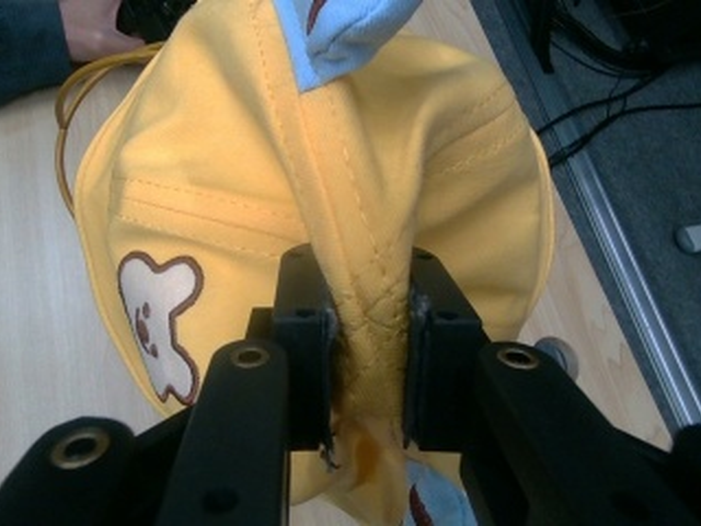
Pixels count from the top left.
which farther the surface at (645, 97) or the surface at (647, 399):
The surface at (645, 97).
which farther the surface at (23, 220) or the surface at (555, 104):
The surface at (555, 104).
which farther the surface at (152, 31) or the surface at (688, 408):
The surface at (688, 408).
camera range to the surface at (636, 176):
140 centimeters.
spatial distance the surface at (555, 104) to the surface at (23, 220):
141 centimeters.
